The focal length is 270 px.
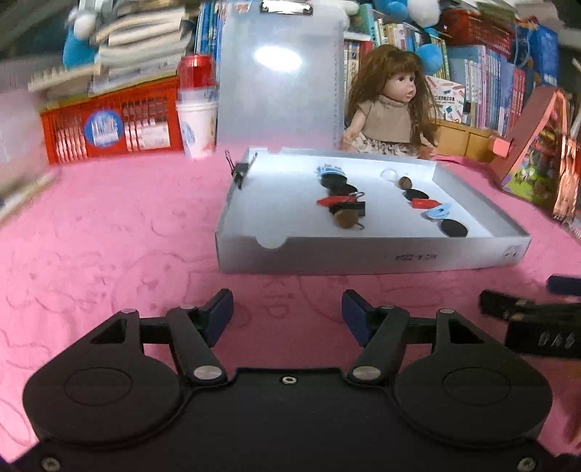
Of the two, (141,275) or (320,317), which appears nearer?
(320,317)

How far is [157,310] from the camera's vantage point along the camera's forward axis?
16.0cm

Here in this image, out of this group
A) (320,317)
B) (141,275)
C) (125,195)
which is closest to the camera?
(320,317)

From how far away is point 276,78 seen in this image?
431 mm

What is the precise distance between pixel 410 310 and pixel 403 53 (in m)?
0.440

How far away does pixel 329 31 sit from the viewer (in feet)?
1.341

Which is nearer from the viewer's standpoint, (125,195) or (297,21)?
(125,195)

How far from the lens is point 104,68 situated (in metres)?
0.363

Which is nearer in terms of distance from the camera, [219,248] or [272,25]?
[219,248]

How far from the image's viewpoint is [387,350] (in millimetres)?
69

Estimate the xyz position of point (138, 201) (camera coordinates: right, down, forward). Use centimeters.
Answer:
(-18.5, -3.4, 29.5)

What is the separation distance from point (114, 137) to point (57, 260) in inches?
14.80

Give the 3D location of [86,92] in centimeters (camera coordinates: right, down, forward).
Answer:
(-41.8, -28.2, 38.7)

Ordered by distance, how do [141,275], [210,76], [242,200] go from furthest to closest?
[210,76]
[242,200]
[141,275]

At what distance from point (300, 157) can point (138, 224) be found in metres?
0.235

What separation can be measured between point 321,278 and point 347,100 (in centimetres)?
39.3

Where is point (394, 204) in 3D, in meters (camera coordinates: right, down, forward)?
(0.127, -0.029, 0.310)

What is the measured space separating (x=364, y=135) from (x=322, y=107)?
3.83 inches

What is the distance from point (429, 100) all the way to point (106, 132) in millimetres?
656

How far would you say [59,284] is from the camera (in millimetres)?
164

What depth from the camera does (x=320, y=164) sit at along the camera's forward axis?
0.382 metres

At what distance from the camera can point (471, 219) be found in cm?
29.4

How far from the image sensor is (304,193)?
31.5 centimetres
